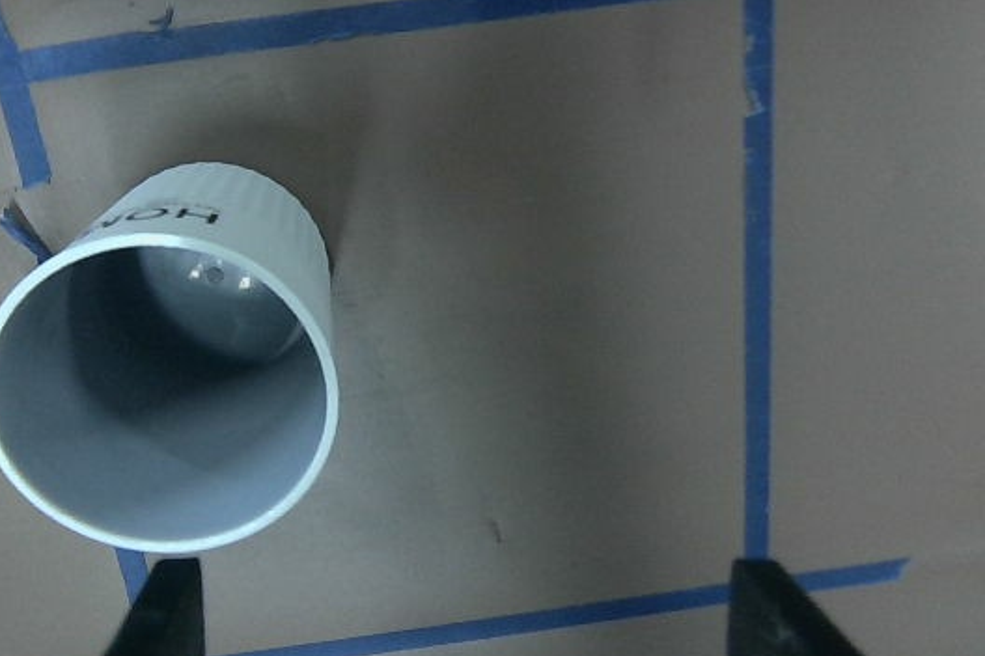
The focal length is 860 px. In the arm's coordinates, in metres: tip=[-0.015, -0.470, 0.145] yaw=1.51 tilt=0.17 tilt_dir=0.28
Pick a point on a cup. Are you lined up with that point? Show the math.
Cup: pixel (150, 386)
Going straight down, the gripper lands at: (405, 316)
Offset right in the image ≈ -0.085 m
Offset up in the image ≈ -0.013 m
Image right, in the arm's axes = (cos(yaw), sin(yaw)) = (cos(1.51), sin(1.51)) = (0.061, 0.998)
Image up, in the arm's axes = (-sin(yaw), cos(yaw)) = (-0.998, 0.061)
Move = offset right × image right + offset up × image up = -0.085 × (0.061, 0.998) + (-0.013) × (-0.998, 0.061) = (0.008, -0.086) m
New position = tip + move = (-0.015, -0.470) + (0.008, -0.086) = (-0.007, -0.556) m
Distance to move = √(0.008² + (-0.086)²) = 0.086 m
Lined up (within 0.02 m)? 0.086 ≥ 0.02, so no
